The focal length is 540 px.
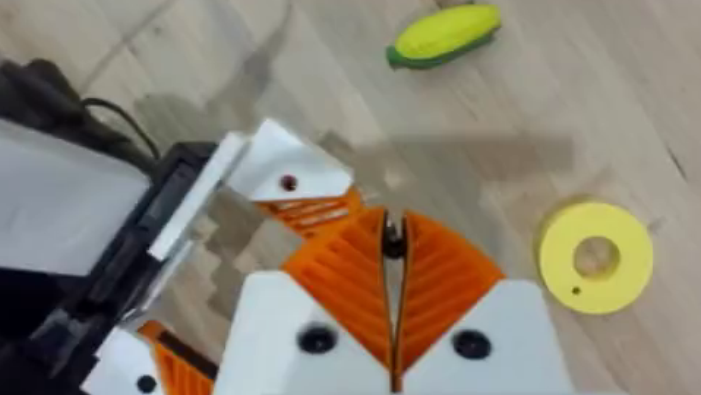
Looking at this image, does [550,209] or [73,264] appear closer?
[73,264]

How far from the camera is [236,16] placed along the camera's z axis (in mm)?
438

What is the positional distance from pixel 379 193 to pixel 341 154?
0.045 meters

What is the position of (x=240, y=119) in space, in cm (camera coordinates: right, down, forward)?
(-9.0, -6.5, 44.7)

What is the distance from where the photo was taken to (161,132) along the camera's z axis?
45.5 centimetres

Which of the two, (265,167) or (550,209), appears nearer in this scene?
(265,167)

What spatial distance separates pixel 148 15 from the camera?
0.445 m

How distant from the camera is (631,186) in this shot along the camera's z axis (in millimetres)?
422

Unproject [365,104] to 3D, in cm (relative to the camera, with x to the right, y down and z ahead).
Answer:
(1.2, -7.6, 43.6)

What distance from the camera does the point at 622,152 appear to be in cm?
42.0

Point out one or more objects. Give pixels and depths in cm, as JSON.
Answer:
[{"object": "yellow-green vegetable", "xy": [445, 34], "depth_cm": 39.3}]

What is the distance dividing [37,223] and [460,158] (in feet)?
0.996

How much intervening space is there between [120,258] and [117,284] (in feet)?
0.058

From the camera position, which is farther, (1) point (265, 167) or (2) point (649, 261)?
(2) point (649, 261)

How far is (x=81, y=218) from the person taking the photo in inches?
9.49

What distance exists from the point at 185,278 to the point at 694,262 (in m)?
0.424

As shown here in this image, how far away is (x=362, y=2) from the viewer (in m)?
0.428

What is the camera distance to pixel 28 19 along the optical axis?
0.455 metres
